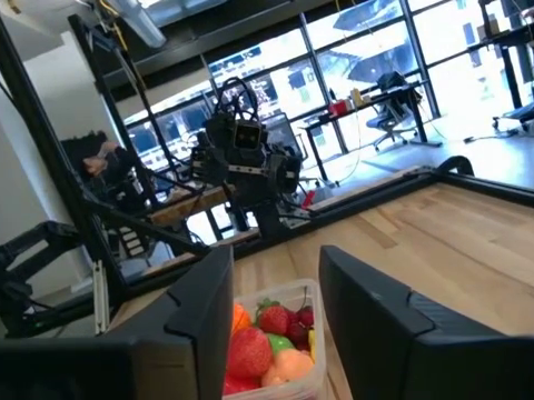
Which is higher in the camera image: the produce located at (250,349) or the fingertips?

the fingertips

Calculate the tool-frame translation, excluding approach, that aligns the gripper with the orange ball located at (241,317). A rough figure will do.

left by 1 inch, down by 8 inches

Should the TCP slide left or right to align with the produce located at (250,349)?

left

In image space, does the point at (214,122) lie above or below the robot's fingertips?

above

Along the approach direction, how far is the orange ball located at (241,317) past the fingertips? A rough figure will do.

9 inches

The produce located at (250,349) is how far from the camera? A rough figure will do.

13 inches

